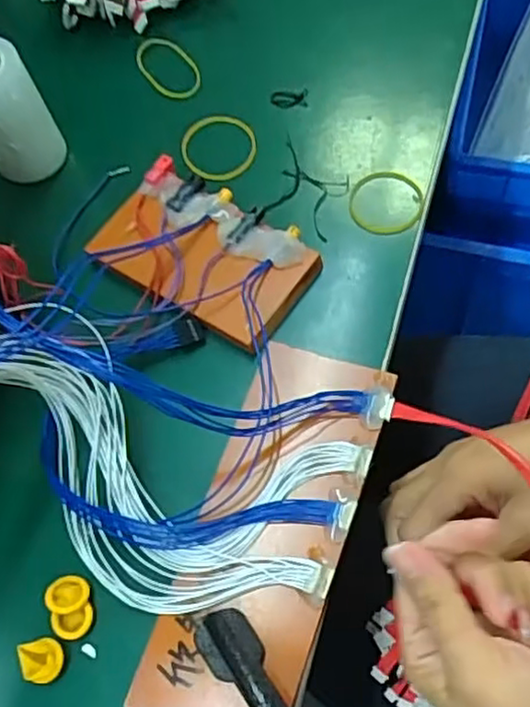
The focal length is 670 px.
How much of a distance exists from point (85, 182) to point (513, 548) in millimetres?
360

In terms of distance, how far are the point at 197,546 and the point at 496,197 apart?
0.59 m

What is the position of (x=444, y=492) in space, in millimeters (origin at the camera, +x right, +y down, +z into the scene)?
(98, 77, 344)

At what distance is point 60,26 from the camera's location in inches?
20.34

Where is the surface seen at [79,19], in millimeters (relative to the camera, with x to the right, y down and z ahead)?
(-118, -214, 517)

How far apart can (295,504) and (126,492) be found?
3.30 inches

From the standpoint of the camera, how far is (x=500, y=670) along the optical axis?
0.795ft

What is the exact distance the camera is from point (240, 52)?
563 mm

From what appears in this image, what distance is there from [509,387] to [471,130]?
0.47 m

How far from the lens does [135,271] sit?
400 mm

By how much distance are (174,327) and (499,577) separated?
219mm

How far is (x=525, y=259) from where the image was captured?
716 millimetres

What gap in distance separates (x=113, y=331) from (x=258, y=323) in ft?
0.25

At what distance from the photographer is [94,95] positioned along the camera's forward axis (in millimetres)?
514

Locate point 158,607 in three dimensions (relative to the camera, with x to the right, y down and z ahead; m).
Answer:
(-0.050, 0.123, 0.310)

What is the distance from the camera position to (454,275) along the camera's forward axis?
0.78 meters

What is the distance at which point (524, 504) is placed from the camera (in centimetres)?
32.9

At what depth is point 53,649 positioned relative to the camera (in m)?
0.31
